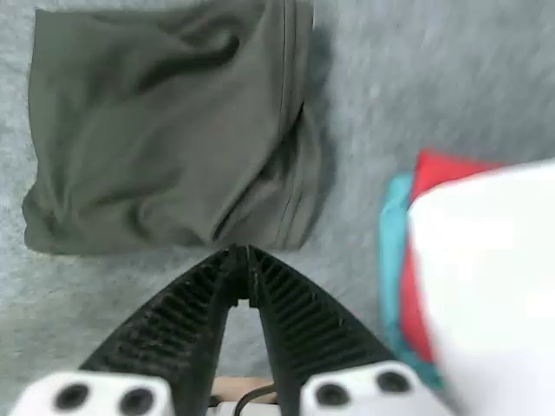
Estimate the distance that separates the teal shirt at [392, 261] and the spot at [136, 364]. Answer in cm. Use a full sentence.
In the real scene, the teal shirt at [392, 261] and the spot at [136, 364] are separated by 19.9 centimeters, point to point.

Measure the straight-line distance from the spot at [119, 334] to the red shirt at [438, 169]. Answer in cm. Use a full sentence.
The spot at [119, 334] and the red shirt at [438, 169] sit about 20.4 centimeters from each other.

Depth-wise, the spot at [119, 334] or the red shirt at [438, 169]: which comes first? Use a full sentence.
In this photo, of the spot at [119, 334] and the red shirt at [438, 169], the one closer to the camera is the spot at [119, 334].

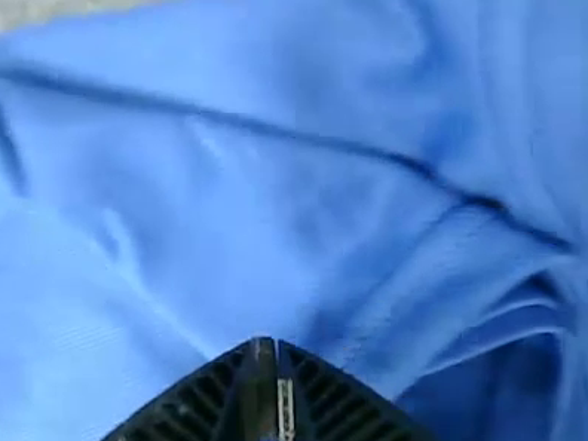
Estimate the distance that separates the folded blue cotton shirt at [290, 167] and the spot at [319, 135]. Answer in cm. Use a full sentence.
In the real scene, the folded blue cotton shirt at [290, 167] and the spot at [319, 135] are separated by 1.0 centimeters, point to point.

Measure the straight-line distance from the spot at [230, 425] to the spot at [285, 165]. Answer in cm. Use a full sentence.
The spot at [230, 425] and the spot at [285, 165] sit about 6.2 centimeters from each other.

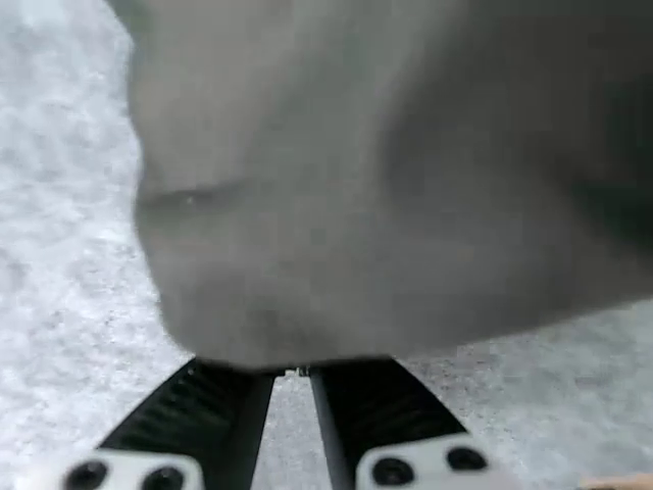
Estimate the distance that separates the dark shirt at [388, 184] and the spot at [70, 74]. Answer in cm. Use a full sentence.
In the real scene, the dark shirt at [388, 184] and the spot at [70, 74] are separated by 7.8 centimeters, point to point.

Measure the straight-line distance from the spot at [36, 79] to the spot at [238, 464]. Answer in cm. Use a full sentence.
The spot at [36, 79] and the spot at [238, 464] sit about 9.7 centimeters from each other.

